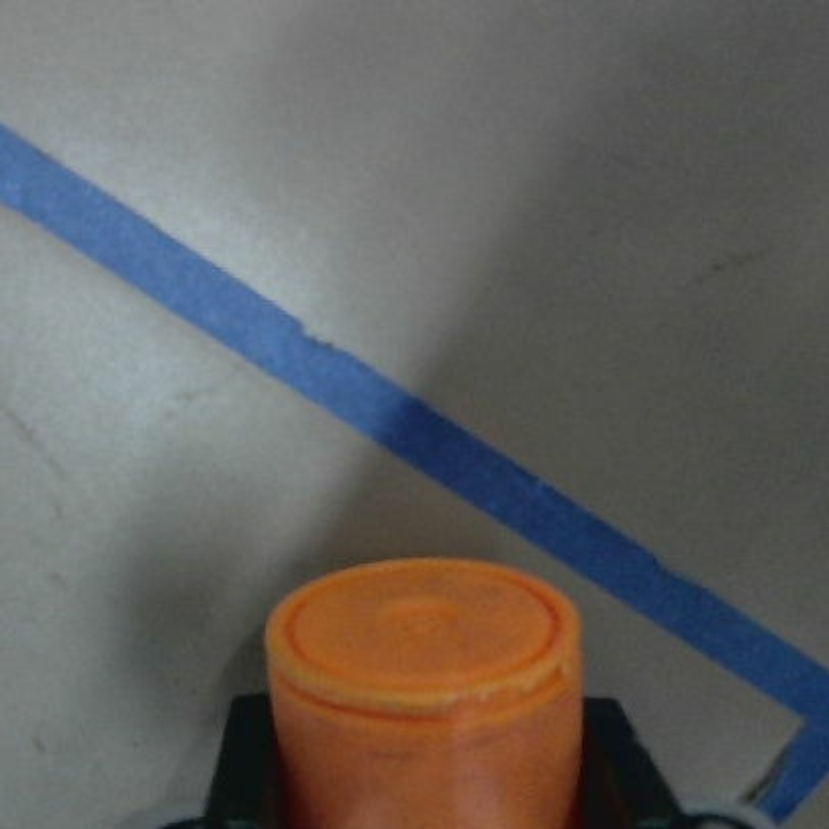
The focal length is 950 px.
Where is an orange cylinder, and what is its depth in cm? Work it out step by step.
Position in the image: (427, 689)
Endpoints: (276, 728), (580, 728)
Size in the image = 580 - 276 = 304 px
Physical size ≈ 4.3 cm
Distance = focal length × physical size / size in the image = 950 × 4.3 / 304 = 13.4 cm
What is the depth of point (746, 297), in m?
0.155
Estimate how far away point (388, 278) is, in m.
0.151
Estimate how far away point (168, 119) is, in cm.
14.4
